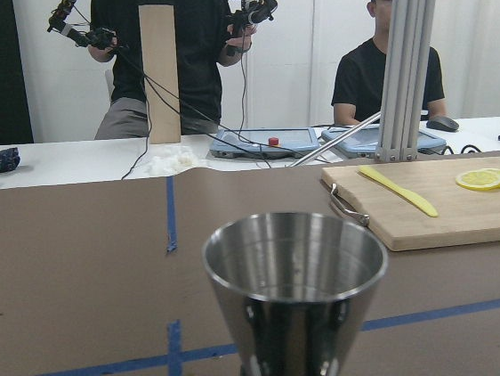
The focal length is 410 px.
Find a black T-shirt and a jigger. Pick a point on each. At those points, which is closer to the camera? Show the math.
Black T-shirt: pixel (359, 77), depth ≈ 177.1 cm
Jigger: pixel (277, 313), depth ≈ 17.1 cm
Compare the depths: 17.1 < 177.1
Closer to the camera: jigger
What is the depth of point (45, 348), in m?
0.313
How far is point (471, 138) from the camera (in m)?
1.288
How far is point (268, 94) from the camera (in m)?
2.638
